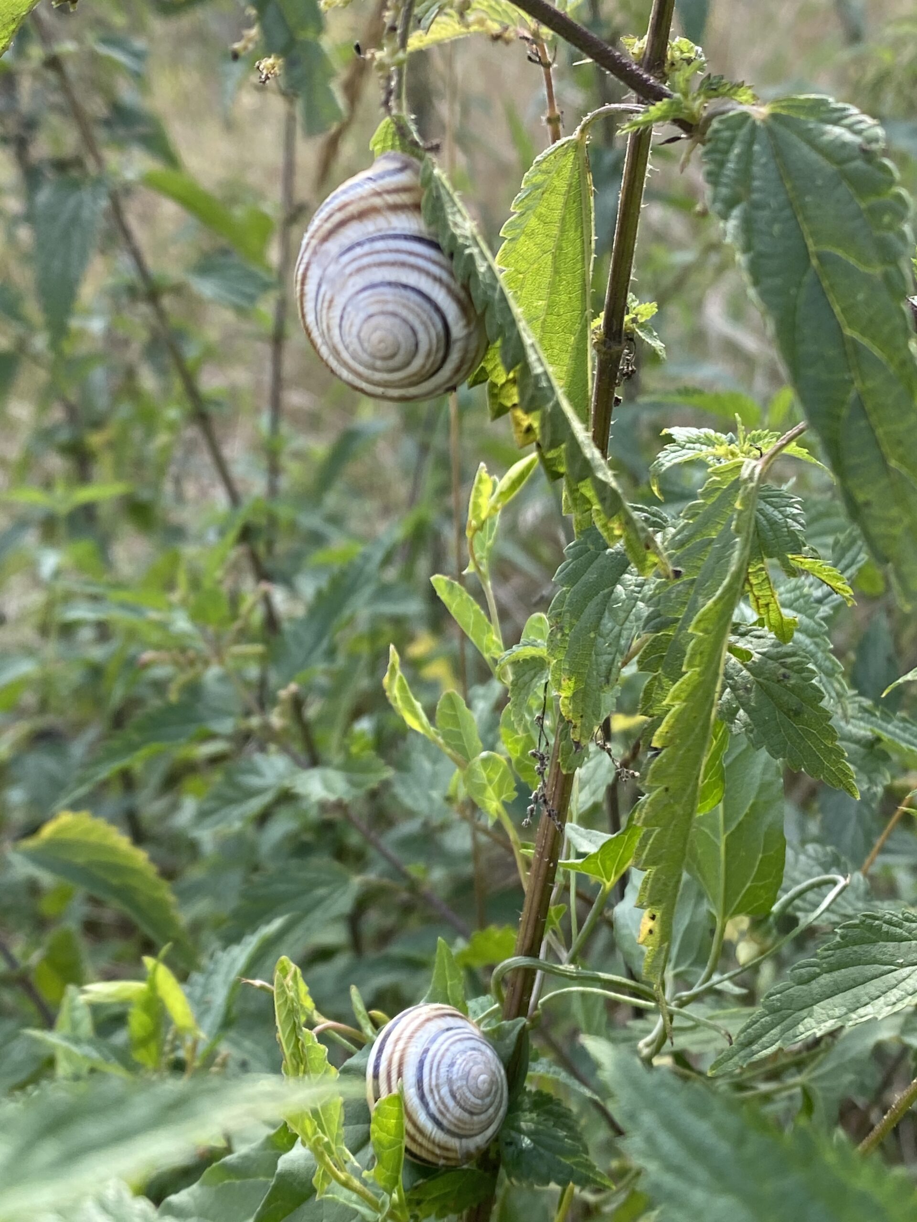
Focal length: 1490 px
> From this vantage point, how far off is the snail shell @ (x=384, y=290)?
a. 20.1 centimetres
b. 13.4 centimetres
b.
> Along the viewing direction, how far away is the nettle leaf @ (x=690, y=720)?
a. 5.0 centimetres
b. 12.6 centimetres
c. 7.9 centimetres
b.
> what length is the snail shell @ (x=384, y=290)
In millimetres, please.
21 millimetres
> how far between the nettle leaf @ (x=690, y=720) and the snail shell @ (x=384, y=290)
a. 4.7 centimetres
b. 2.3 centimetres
a.
